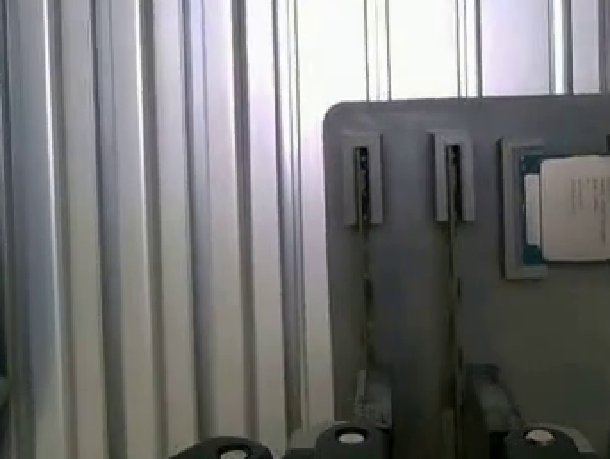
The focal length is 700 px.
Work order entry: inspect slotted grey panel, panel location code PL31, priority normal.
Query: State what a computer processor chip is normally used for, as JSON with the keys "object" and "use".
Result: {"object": "computer processor chip", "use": "carrying out a computer's instructions and calculations"}
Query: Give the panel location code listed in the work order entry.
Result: The panel location code is PL31.
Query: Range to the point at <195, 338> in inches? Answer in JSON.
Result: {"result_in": 12.6}
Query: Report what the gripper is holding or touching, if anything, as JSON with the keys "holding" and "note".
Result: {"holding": null, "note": "Nothing can be clearly seen held by the gripper; only dark rounded parts show at the bottom edge of the view."}
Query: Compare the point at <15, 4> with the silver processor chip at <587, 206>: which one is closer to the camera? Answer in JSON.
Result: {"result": "silver processor chip at <587, 206>"}
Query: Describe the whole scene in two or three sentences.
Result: A grey panel with two narrow vertical slots and a recessed holder stands in front of a ribbed, light metallic surface. The holder at the right contains a silver, chip-like part with a teal edge, partly cut off by the frame. Dark rounded parts with light round centres show along the bottom edge.
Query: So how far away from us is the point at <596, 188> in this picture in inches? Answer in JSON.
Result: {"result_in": 10.8}
